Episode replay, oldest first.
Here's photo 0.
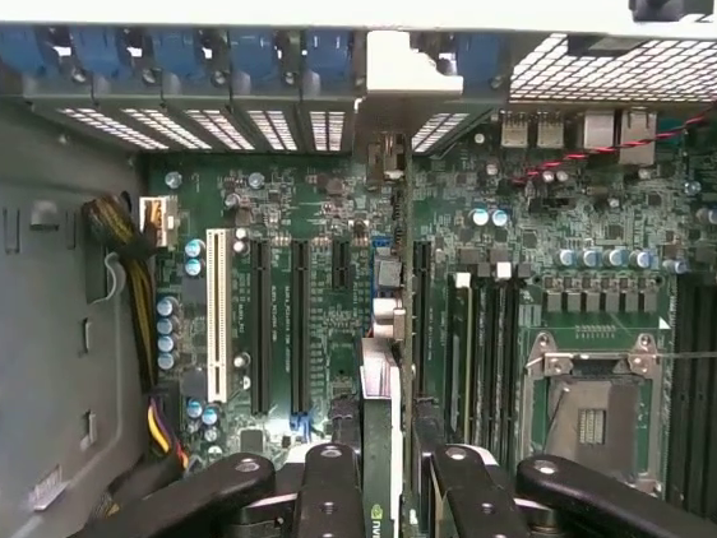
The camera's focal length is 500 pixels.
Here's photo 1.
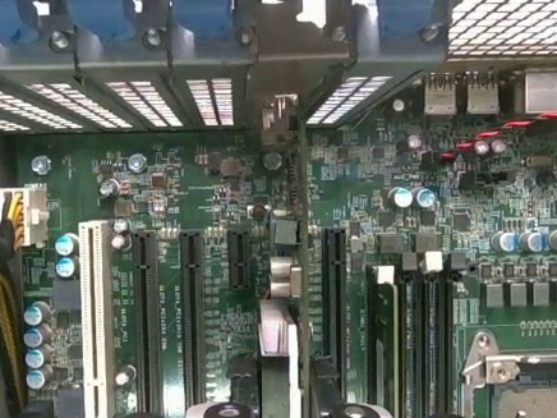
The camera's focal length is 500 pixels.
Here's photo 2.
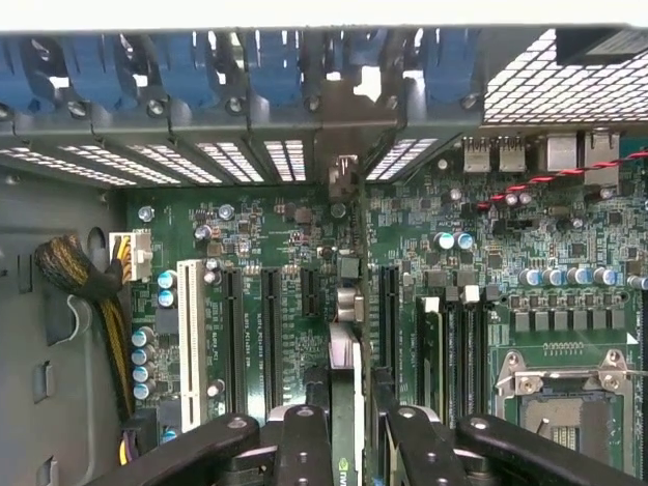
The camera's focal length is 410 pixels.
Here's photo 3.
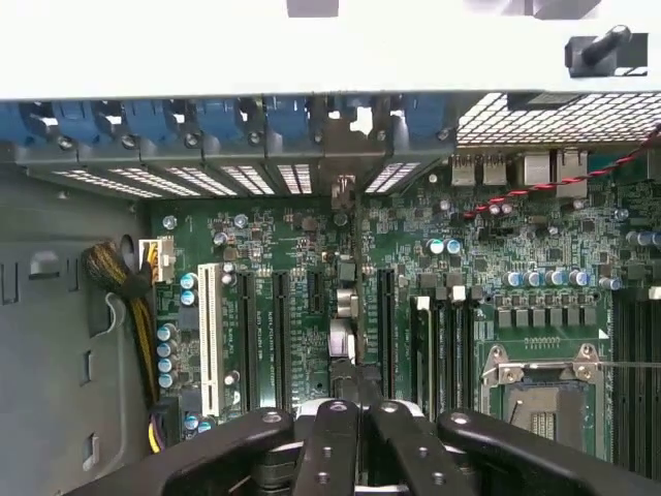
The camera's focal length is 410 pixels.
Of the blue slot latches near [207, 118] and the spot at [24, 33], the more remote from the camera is the blue slot latches near [207, 118].
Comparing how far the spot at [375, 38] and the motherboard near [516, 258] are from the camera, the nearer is the spot at [375, 38].
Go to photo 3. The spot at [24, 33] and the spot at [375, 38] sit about three inches from each other.
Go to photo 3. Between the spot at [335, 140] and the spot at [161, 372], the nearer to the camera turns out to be the spot at [335, 140].
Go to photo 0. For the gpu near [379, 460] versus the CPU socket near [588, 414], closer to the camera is the gpu.
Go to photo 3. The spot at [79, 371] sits seven inches from the camera.
